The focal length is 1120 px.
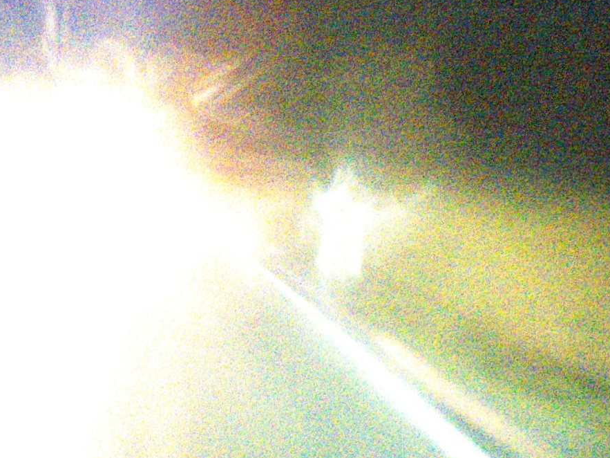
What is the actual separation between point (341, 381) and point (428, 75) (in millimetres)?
19102

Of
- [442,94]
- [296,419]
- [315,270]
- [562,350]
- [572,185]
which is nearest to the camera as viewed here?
[296,419]

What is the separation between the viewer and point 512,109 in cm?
2517

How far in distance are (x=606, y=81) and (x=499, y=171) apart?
4.74 m

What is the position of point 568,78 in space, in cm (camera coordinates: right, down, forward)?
(415, -227, 1802)

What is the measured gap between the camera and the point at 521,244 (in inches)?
564

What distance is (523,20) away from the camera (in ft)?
75.7

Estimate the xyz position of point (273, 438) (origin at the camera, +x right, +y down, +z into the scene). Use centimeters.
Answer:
(-19, 119, 677)

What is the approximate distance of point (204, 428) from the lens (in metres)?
6.88

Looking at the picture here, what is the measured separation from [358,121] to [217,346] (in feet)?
90.1

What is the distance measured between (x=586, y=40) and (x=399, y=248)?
420 cm

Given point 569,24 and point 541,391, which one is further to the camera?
point 569,24

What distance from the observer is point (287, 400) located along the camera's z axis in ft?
25.7

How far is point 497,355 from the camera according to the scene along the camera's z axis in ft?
29.0

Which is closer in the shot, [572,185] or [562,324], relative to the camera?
[562,324]

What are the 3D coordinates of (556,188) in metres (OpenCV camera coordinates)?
(3.78, -0.59, 17.29)

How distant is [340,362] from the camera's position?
952 cm

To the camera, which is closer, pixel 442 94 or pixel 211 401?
pixel 211 401

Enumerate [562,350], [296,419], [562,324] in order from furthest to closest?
1. [562,324]
2. [562,350]
3. [296,419]

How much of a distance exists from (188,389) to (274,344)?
2417 mm

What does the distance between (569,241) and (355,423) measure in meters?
6.69

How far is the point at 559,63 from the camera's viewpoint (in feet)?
59.8

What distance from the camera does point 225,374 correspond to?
856cm
